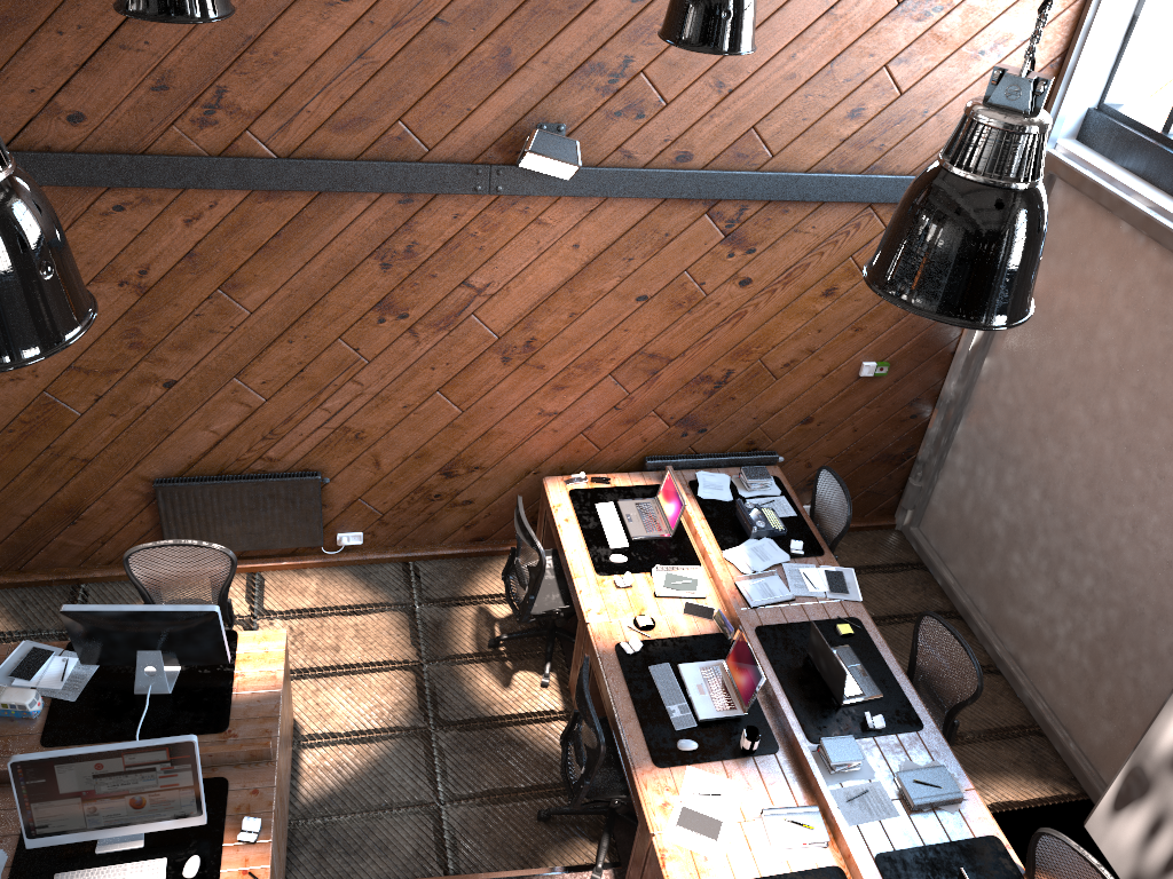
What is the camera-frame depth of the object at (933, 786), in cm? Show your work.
Edge pixels: (898, 787), (959, 787)
True size across the view ≈ 30.9 cm
Size in pixels = 959 − 898 = 61 px
Focal length ≈ 1020 px
Distance from the camera = focal length × true size / size in pixels = 1020 × 30.9 / 61 = 516.7 cm
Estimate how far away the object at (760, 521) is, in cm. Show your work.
Edge pixels: (736, 515), (786, 530)
True size across the view ≈ 34.3 cm
Size in pixels = √((786 − 736)² + (530 − 515)²) = 52 px
Distance from the camera = focal length × true size / size in pixels = 1020 × 34.3 / 52 = 672.8 cm
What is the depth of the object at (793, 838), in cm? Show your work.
Edge pixels: (790, 806), (802, 869)
True size across the view ≈ 30.5 cm
Size in pixels = √((802 − 790)² + (869 − 806)²) = 64 px
Distance from the camera = focal length × true size / size in pixels = 1020 × 30.5 / 64 = 486.1 cm
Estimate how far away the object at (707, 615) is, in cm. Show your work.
Edge pixels: (684, 602), (734, 632)
True size across the view ≈ 33.8 cm
Size in pixels = √((734 − 684)² + (632 − 602)²) = 58 px
Distance from the camera = focal length × true size / size in pixels = 1020 × 33.8 / 58 = 594.4 cm
